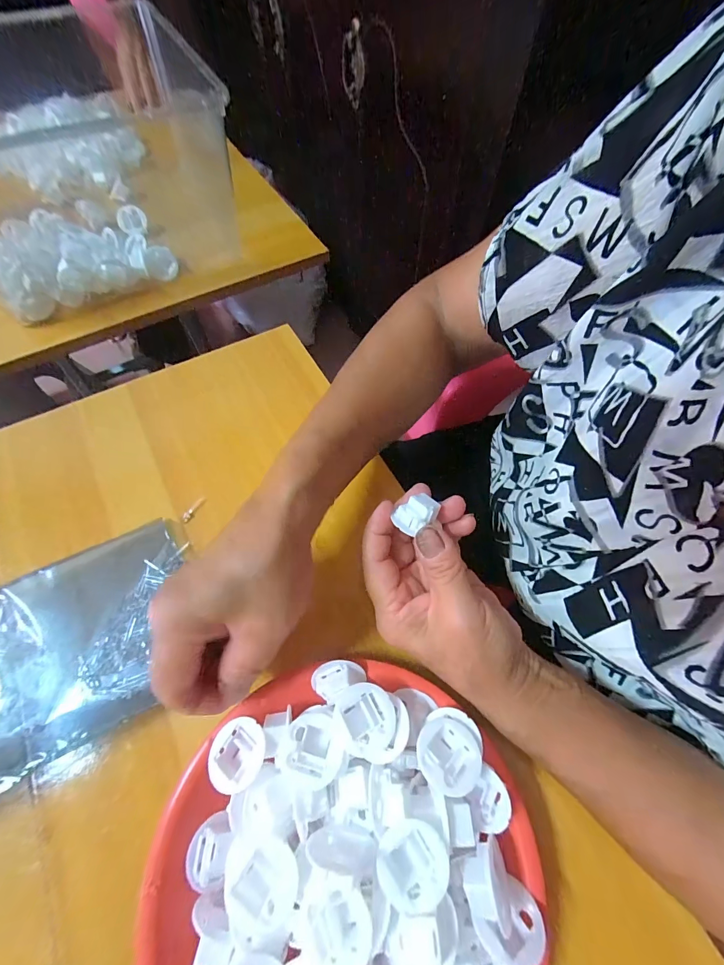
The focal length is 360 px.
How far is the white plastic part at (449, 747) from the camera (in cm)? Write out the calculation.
Edges: (449, 707), (449, 797)
True size ~ 4.9 cm
Apparent size = 797 - 707 = 90 px
Distance = focal length * true size / apparent size = 360 * 4.9 / 90 = 19.6 cm
